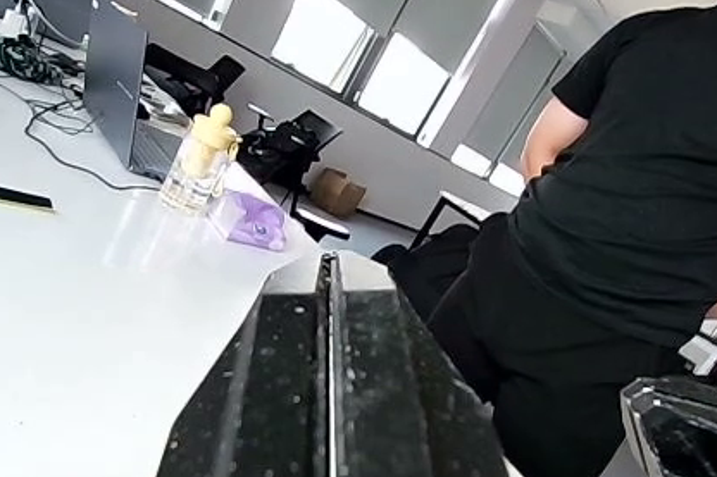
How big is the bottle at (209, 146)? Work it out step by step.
Actual size ≈ 18.0 cm
Edge pixels: (179, 207), (228, 109)
Size in the image = √((228 − 179)² + (207 − 109)²) = 110 px
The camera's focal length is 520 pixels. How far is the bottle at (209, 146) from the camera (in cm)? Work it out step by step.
Depth = focal length × actual size / size in the image = 520 × 18.0 / 110 = 85.1 cm
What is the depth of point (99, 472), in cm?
35.9
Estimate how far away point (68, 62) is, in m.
1.23
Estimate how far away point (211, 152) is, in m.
0.84
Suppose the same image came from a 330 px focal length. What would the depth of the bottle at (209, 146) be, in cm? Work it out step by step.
Depth = focal length × actual size / size in the image = 330 × 18.0 / 110 = 54.0 cm
